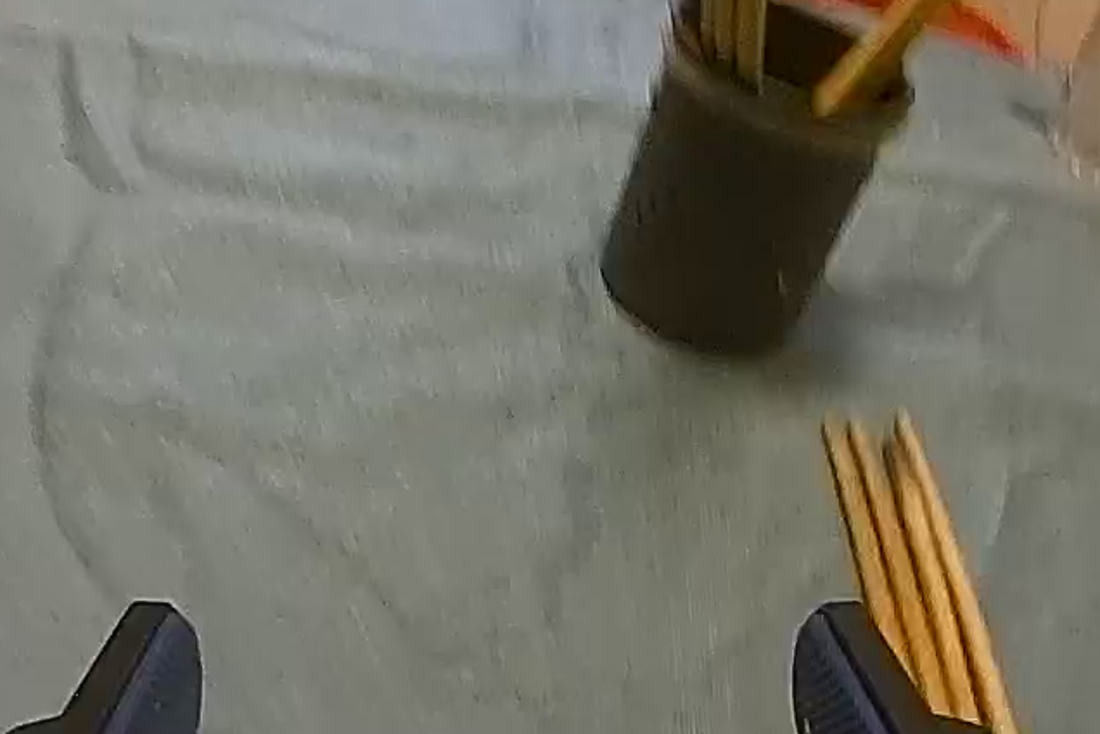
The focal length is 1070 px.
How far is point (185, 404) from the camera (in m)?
0.294
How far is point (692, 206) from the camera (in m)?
0.325
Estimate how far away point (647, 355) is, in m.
0.347
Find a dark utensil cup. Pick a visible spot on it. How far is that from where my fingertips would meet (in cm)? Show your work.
Where the fingertips would meet: pixel (498, 618), depth ≈ 13.1 cm
Dark utensil cup: pixel (742, 184), depth ≈ 31.2 cm
Forward = object depth - fingertip depth = 31.2 - 13.1 = 18.1 cm
Right of the fingertips ≈ 7.3 cm
Down from the fingertips ≈ -8.2 cm
Straight-line distance = sqrt(forward^2 + right^2 + down^2) = sqrt(18.1^2 + 7.3^2 + (-8.2)^2) = 21.2 cm
